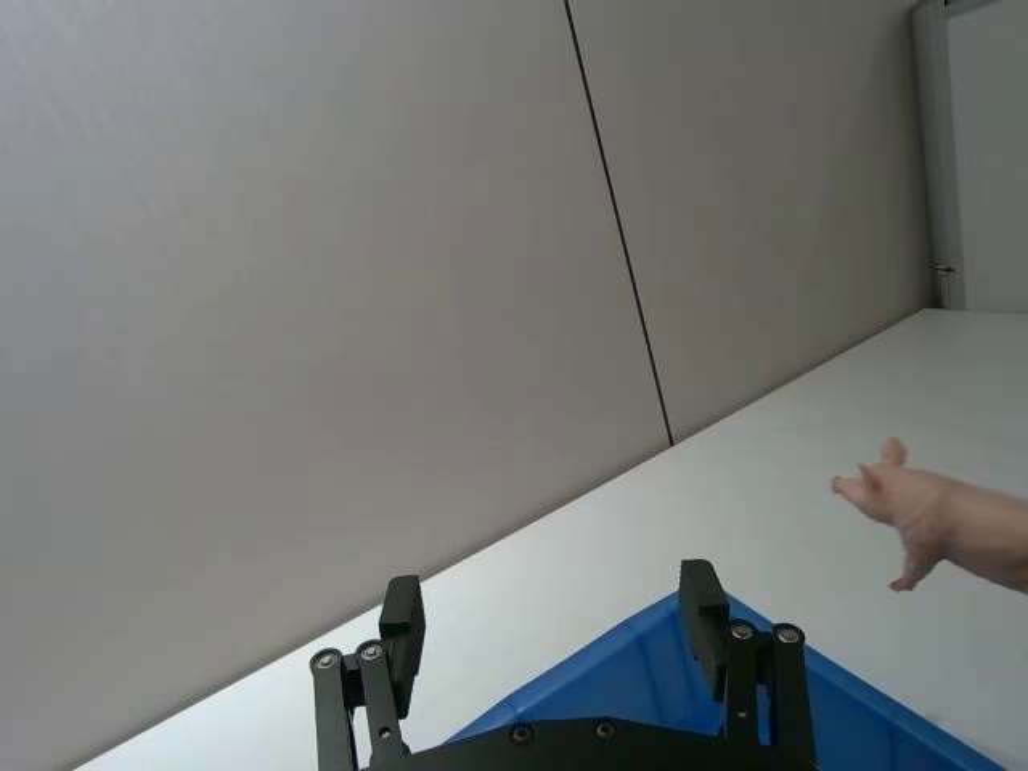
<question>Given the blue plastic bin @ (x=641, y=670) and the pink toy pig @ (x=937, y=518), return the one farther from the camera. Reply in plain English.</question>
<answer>The blue plastic bin, it's more distant.</answer>
